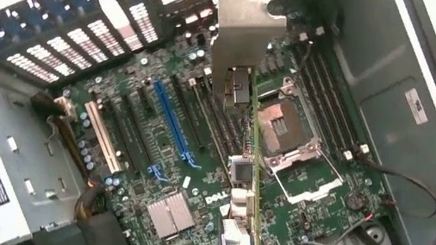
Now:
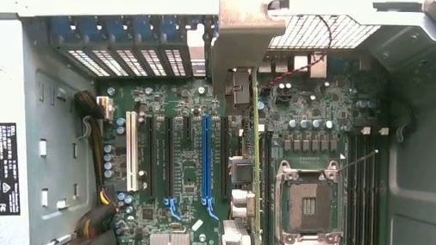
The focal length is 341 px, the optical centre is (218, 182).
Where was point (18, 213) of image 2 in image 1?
[7, 200]
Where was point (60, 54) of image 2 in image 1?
[3, 66]
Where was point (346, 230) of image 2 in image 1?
[323, 135]
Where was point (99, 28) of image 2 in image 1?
[23, 25]
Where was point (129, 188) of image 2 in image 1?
[113, 170]
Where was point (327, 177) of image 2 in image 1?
[285, 93]
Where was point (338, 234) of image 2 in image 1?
[316, 141]
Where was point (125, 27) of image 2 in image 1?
[45, 16]
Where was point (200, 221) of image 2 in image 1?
[187, 177]
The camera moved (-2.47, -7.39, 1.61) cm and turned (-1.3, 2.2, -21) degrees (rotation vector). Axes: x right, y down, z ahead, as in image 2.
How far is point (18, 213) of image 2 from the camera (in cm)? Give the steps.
Same point in image 1: (7, 200)
Lens distortion: small
Without the rotation = (7, 200) rotated by (1.3, -2.2, 21) degrees = (-2, 112)
Parallax in y = 112 - 213 = -101 px
Pixels from centre = 112 - 182 = -70 px
Depth = (focal length · move down - pixels from centre · move ahead) / parallax = (341 · (-7.39) - (-70) · 1.61) / (-101) = (-2519.99 - (-112.7)) / (-101) = -2407.29 / (-101) = 23.8 cm
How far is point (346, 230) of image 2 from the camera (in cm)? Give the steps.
Same point in image 1: (323, 135)
Lens distortion: small
Without the rotation = (323, 135) rotated by (1.3, -2.2, 21) degrees = (320, 166)
Parallax in y = 166 - 230 = -64 px
Pixels from centre = 166 - 182 = -16 px
Depth = (focal length · move down - pixels from centre · move ahead) / parallax = (341 · (-7.39) - (-16) · 1.61) / (-64) = (-2519.99 - (-25.76)) / (-64) = -2494.23 / (-64) = 39.0 cm
